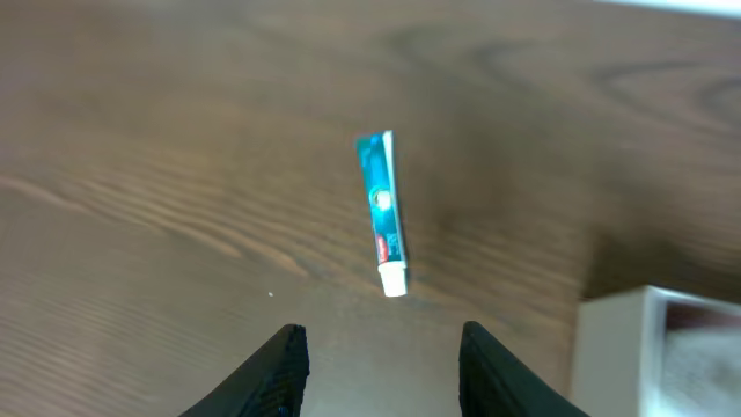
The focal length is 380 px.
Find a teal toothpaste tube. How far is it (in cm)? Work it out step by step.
Pixel: (376, 144)
Edges: (374, 134), (391, 296)
Apparent span = √((391 − 374)² + (296 − 134)²) = 163 px
Actual span ≈ 14.4 cm
Depth = focal length × actual span ÷ apparent span = 380 × 14.4 ÷ 163 = 33.6 cm
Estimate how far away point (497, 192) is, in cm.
31.8
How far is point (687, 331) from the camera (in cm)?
19.3
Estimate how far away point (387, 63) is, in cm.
37.3
